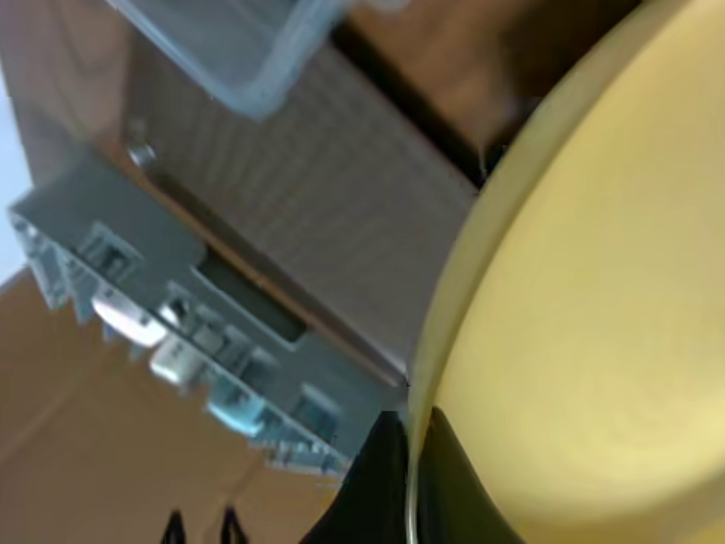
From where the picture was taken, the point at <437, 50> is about twenty-three centimetres away.
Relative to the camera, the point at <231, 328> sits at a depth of fifty-six centimetres.
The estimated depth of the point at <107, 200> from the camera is fifty-four centimetres.
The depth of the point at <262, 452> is one hundred eleven centimetres.
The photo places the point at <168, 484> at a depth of one hundred two centimetres.
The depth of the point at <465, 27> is twenty-two centimetres.
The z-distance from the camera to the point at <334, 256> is forty-four centimetres.
